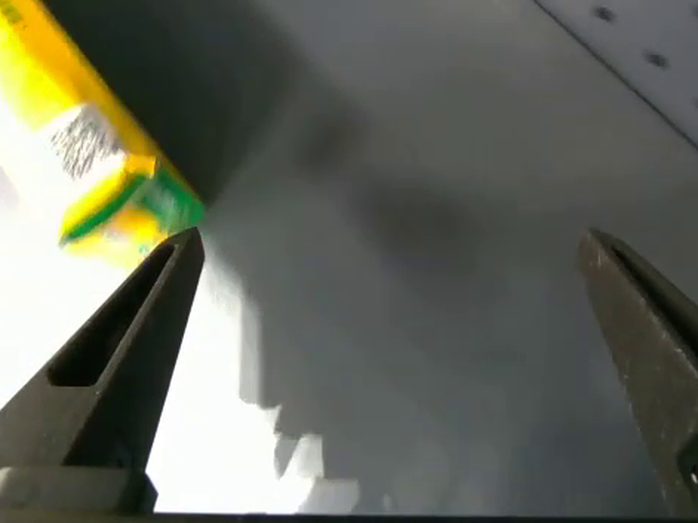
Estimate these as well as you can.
The scene depth at the spot at pixel (x=73, y=458) is 0.07m.
In terms of distance to the camera, between the spot at pixel (x=119, y=153) and the spot at pixel (x=618, y=467) the larger belongs to the spot at pixel (x=618, y=467).
From where the picture was taken, the spot at pixel (x=529, y=351) is about 0.17m away.
The depth of the spot at pixel (x=403, y=397) is 0.16m.
